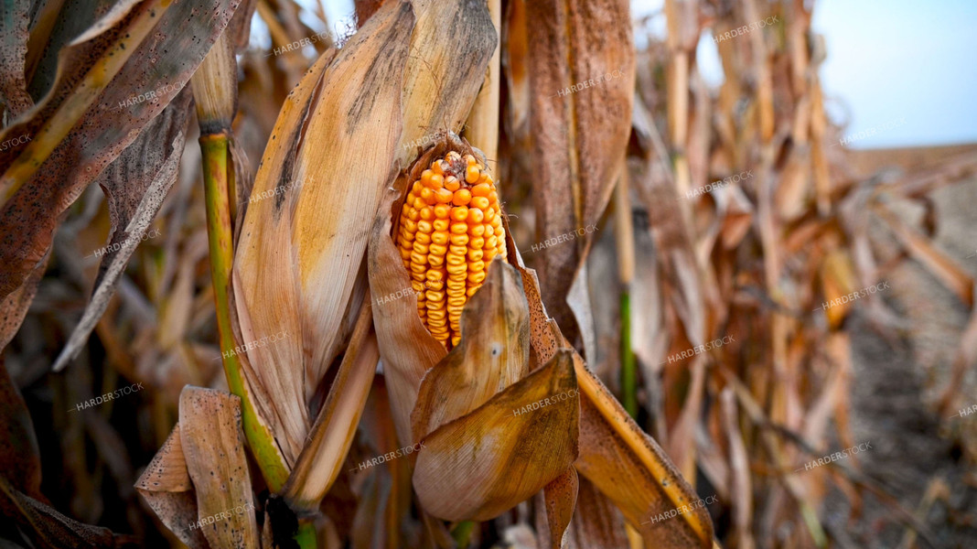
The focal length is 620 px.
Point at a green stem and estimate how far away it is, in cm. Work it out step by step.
Location: (224, 317)
Edge pixels: (200, 135), (300, 546)
Size in the image = √((300 − 200)² + (546 − 135)²) = 423 px
Physical size ≈ 19.0 cm
Distance from the camera = focal length × physical size / size in the image = 620 × 19.0 / 423 = 27.8 cm
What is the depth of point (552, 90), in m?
0.387
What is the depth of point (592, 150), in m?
0.391
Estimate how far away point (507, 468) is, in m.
0.266
